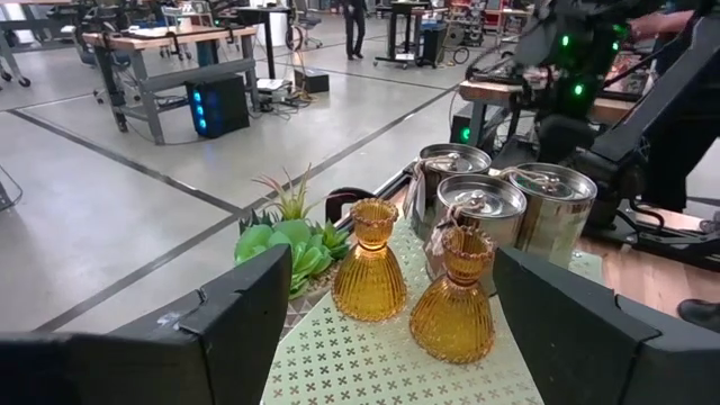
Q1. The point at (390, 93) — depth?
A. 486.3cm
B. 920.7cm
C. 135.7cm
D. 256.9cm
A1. A.

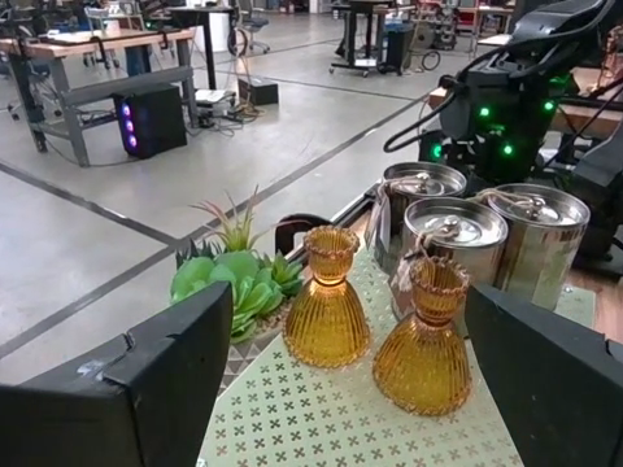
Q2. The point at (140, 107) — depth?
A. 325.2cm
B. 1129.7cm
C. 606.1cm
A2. A.

